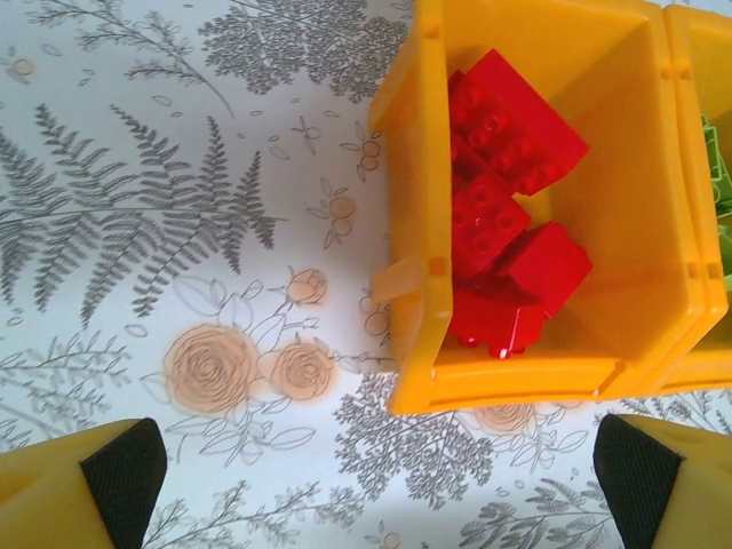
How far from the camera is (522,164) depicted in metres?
0.210

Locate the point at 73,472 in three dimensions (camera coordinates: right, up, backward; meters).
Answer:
(-0.046, -0.031, -0.069)

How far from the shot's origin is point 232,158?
0.217m

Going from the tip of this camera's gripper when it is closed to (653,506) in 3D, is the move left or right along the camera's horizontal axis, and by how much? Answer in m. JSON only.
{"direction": "right", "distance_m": 0.047}

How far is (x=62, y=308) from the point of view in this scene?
188 millimetres

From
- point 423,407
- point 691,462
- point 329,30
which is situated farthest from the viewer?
point 329,30

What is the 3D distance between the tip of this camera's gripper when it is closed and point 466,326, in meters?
0.111

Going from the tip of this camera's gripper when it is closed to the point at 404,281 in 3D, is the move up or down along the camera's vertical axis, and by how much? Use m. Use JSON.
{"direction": "up", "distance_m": 0.032}

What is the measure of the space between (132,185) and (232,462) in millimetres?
133

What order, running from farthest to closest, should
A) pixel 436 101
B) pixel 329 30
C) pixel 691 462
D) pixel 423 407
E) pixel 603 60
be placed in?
pixel 329 30, pixel 603 60, pixel 423 407, pixel 436 101, pixel 691 462

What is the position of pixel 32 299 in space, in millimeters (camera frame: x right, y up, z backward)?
(-142, -10, -186)

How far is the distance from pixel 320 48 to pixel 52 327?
0.615 feet

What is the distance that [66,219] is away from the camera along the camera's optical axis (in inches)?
7.64

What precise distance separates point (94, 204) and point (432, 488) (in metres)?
0.207

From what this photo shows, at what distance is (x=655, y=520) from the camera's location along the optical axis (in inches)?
2.97

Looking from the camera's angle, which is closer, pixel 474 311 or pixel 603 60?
pixel 474 311

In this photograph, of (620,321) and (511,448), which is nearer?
(620,321)

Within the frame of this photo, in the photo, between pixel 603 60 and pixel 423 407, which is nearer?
pixel 423 407

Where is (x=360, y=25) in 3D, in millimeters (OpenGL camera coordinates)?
(-5, 140, -247)

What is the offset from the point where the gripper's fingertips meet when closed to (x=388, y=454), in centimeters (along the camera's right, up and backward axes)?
(0.7, -5.2, -12.0)

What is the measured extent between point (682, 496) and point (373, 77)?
231 millimetres

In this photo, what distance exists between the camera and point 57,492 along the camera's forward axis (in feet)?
0.213

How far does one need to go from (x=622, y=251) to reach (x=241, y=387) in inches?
7.40

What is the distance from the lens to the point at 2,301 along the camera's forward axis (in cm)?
18.3

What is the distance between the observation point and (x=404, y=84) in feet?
0.599

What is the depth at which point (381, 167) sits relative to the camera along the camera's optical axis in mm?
237

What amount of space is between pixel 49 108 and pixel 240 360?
14.3 centimetres
